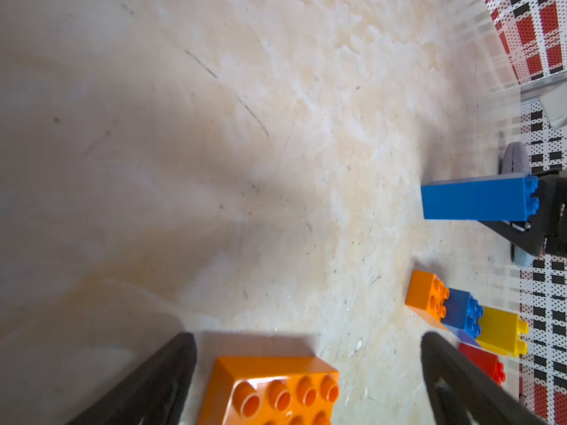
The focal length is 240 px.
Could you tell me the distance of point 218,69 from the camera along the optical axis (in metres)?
0.110

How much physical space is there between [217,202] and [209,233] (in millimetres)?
13

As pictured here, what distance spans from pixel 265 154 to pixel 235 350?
3.50 inches

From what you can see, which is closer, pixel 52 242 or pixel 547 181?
pixel 52 242

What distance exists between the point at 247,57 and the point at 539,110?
2.795 feet

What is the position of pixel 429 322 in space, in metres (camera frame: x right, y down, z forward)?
(0.147, 0.103, 0.227)

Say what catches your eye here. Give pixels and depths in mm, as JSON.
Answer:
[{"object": "orange brick", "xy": [274, 390], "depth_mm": 100}]

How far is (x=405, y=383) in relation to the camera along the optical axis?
0.203 meters

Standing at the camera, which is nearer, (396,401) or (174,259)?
(174,259)

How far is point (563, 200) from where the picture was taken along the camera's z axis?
0.596 feet

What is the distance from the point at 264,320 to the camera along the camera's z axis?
0.122 metres

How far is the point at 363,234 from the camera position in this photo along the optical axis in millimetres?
169

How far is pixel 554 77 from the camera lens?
526 millimetres

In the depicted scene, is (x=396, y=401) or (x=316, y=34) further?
(x=396, y=401)

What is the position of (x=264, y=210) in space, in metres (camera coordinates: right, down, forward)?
(-0.009, -0.001, 0.123)

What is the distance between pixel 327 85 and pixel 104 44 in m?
0.111

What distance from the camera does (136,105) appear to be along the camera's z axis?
0.092 m

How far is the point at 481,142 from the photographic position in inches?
13.63
